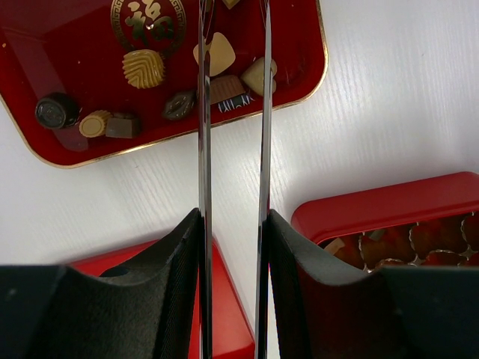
Tell me which way, left or right, the TCP should go for the tray located at <65, 46>. left
The tray located at <65, 46>: how far in front of the fingers, along the direction the hand points? 13.8 cm
